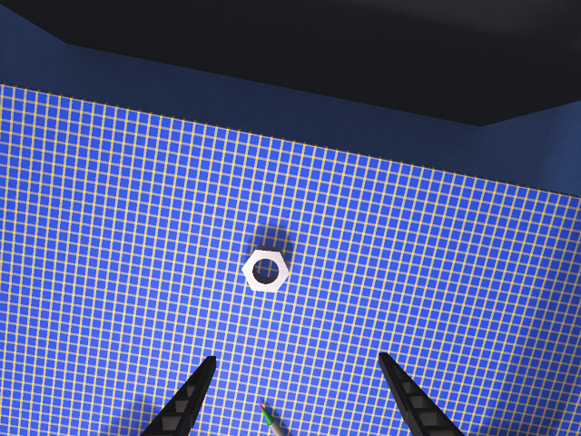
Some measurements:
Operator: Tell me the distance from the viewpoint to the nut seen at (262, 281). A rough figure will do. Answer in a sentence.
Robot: The camera sees the nut seen at (262, 281) at a depth of 246 millimetres.
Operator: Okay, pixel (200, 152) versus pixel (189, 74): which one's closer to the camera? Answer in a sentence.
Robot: For pixel (200, 152) versus pixel (189, 74), closer to the camera is pixel (200, 152).
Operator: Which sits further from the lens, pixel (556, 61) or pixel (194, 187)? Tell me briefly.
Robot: For pixel (194, 187) versus pixel (556, 61), the deeper object is pixel (556, 61).
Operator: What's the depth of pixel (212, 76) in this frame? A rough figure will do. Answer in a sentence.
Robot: The distance from the camera to pixel (212, 76) comes out to 852 millimetres.
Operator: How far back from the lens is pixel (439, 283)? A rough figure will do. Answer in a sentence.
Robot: The distance from the camera to pixel (439, 283) comes out to 258 millimetres.
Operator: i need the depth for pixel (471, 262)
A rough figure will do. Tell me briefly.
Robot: Along the camera's viewing axis, pixel (471, 262) is 255 millimetres out.
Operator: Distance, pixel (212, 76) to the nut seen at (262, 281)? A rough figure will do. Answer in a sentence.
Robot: Taking depth into account, pixel (212, 76) and the nut seen at (262, 281) are 770 millimetres apart.
